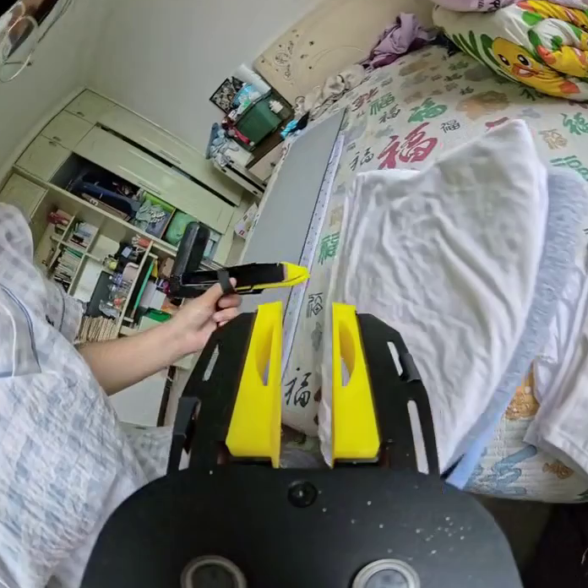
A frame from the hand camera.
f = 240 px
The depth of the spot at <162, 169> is 3.18 m.
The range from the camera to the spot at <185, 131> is 3.17 m.
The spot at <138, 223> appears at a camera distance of 3.05 m.
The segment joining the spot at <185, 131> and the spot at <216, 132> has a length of 1.01 m.
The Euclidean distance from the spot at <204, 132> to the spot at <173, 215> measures 1.41 m.
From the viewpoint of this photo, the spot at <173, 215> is 3.36 m away.
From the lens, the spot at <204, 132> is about 3.18 m away.
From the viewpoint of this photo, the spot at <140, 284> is 3.00 m away.
